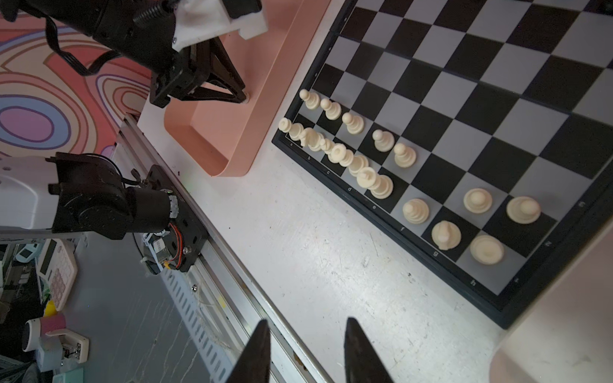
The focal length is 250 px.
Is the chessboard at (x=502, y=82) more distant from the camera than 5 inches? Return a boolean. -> true
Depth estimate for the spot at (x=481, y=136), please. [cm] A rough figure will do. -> ~18 centimeters
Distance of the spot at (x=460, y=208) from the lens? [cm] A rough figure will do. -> ~18 centimeters
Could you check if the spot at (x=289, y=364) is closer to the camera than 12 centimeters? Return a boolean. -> false
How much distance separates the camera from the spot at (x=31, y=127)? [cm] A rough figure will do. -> ~47 centimeters
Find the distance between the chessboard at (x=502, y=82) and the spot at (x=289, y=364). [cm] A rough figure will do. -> ~30 centimeters
